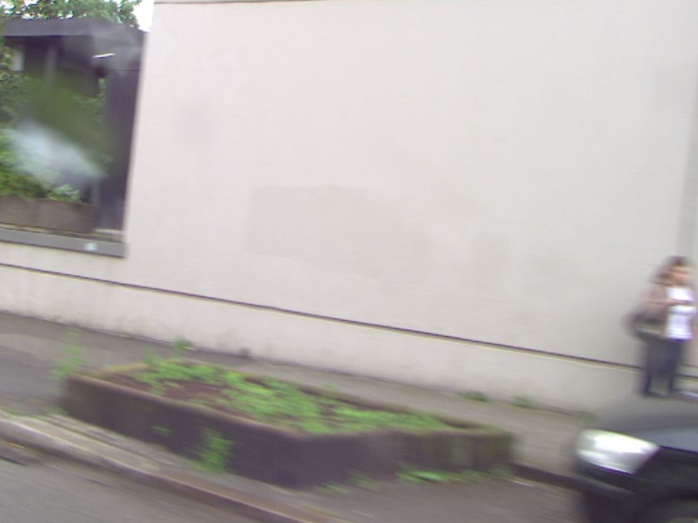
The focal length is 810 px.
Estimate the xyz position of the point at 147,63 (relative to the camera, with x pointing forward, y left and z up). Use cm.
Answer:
(999, 256, 243)

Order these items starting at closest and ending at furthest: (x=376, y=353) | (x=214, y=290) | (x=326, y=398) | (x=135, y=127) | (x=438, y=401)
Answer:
(x=326, y=398)
(x=438, y=401)
(x=376, y=353)
(x=214, y=290)
(x=135, y=127)

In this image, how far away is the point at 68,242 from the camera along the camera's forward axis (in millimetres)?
10271

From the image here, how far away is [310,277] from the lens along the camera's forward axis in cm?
924

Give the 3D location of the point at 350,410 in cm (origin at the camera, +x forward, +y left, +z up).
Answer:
(657, 0, -116)

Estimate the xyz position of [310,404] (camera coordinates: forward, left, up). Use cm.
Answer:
(646, 32, -110)

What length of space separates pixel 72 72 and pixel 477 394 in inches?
349

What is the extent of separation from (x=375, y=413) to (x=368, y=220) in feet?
9.35

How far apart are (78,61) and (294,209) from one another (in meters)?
6.18

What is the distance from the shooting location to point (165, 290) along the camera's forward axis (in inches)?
387

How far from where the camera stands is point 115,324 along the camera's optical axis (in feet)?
33.0

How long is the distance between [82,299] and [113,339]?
81 cm

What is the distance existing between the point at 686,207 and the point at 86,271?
6929 millimetres

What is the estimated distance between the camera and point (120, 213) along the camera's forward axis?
10.8m

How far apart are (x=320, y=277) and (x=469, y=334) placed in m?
1.74

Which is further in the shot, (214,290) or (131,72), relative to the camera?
(131,72)

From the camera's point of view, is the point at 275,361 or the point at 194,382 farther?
the point at 275,361

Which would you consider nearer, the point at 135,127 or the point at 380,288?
the point at 380,288

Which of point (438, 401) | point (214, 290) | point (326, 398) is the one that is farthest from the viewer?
point (214, 290)

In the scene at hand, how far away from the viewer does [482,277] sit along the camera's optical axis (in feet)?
28.2

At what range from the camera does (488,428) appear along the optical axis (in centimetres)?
730

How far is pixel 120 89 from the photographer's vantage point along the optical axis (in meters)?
10.9

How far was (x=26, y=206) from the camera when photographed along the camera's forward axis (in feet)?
35.2
